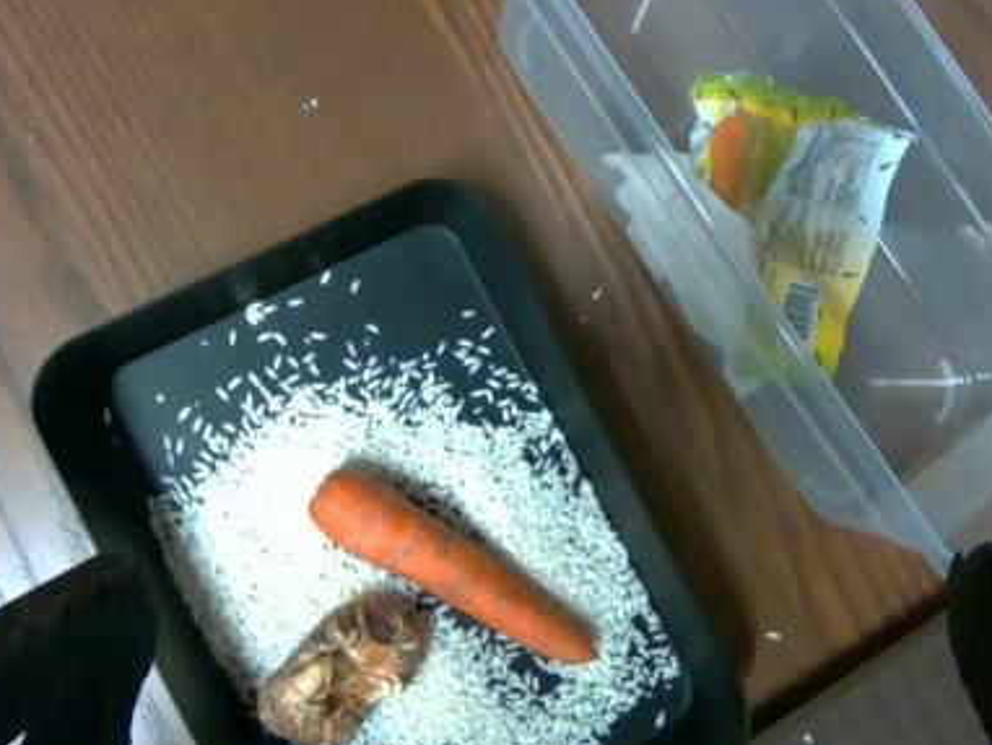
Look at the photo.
Question: How far past the fingertips, in the pointing direction, is the black tray seen at column 112, row 463 (m)? Round it.
Answer: 0.20 m

Question: How far the fingers are from the carrot seen at column 367, row 515 (m)? Round it.
Answer: 0.25 m

Question: So is the black tray seen at column 112, row 463 left of the fingers, or right of them?
Answer: Left

